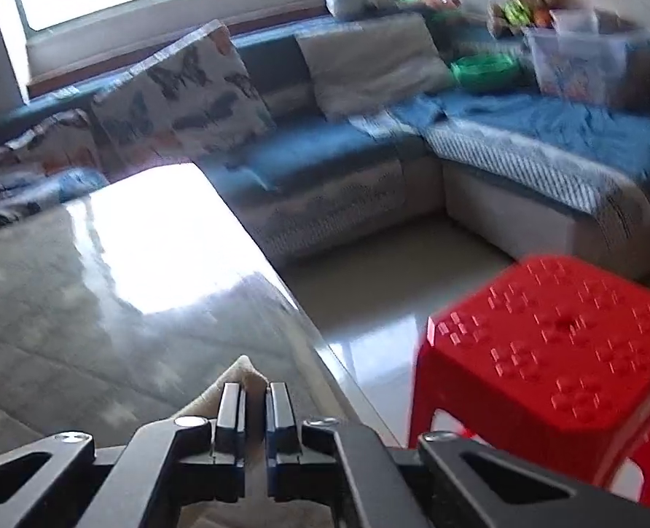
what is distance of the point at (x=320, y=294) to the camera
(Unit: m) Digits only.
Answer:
1.61
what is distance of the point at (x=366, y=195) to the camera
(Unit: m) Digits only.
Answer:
1.73
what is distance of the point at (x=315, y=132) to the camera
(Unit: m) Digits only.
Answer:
1.95
